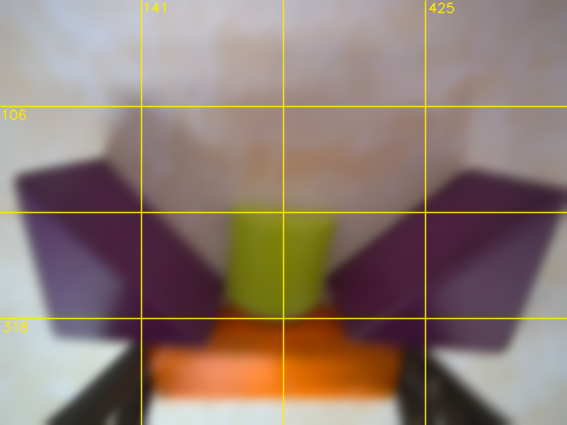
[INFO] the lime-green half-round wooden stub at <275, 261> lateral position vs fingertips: right 0.003 m
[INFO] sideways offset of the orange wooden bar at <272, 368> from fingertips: right 0.003 m
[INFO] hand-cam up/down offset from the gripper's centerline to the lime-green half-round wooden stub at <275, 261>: up 0.044 m
